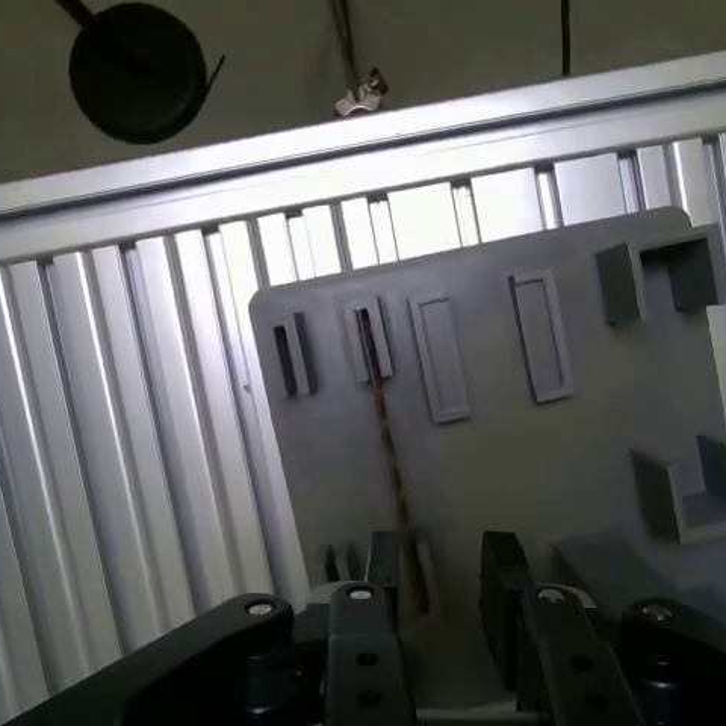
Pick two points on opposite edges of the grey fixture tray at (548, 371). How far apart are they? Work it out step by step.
Actual size ≈ 20.4 cm
Opposite edges: (287, 484), (721, 411)
Size in the image = √((721 - 287)² + (484 - 411)²) = 440 px
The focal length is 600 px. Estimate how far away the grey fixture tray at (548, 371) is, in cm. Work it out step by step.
Depth = focal length × actual size / size in the image = 600 × 20.4 / 440 = 27.8 cm
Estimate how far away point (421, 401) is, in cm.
27.3
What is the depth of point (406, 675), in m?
0.088
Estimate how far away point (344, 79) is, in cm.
104.0
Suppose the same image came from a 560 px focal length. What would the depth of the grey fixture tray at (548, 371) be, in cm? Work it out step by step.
Depth = focal length × actual size / size in the image = 560 × 20.4 / 440 = 26.0 cm
